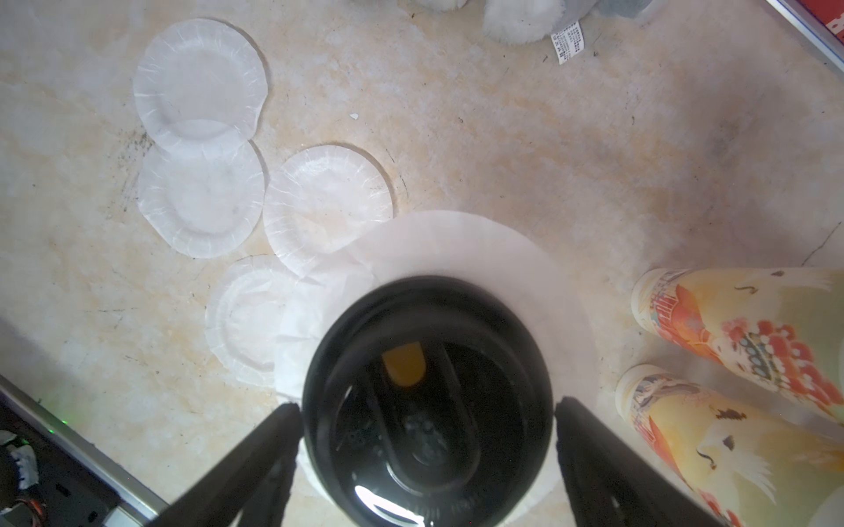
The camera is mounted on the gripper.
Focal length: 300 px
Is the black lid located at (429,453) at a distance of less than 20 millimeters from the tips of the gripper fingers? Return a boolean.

True

